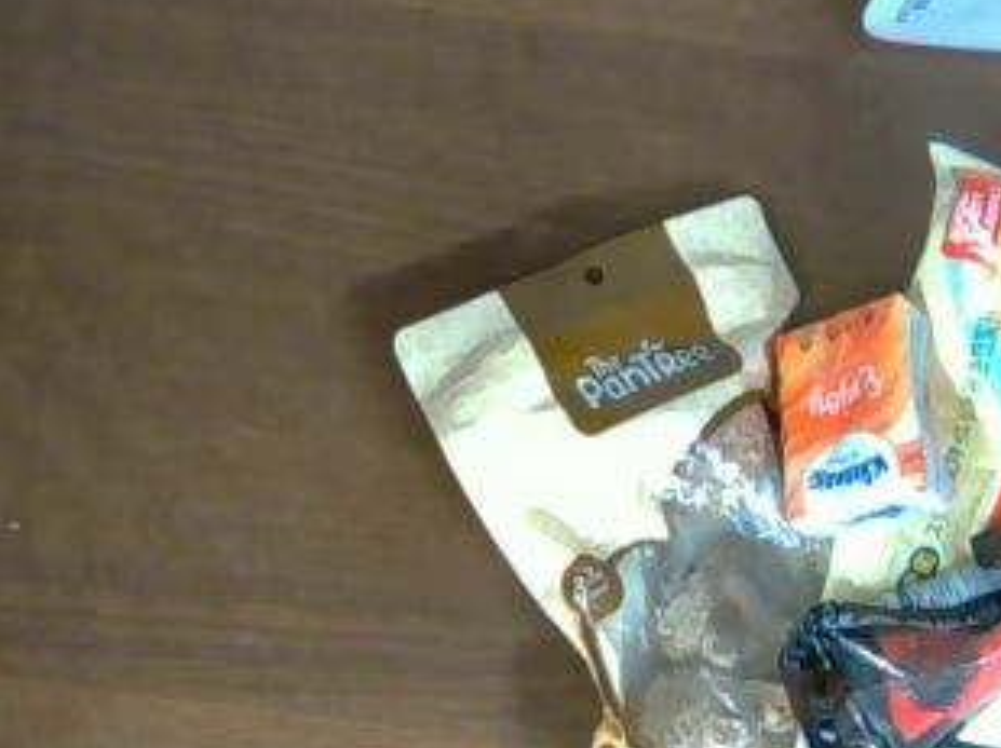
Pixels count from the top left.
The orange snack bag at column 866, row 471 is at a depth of 35.1 cm.
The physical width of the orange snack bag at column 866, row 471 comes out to 4.6 cm.
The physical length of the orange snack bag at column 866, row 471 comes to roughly 7.2 cm.
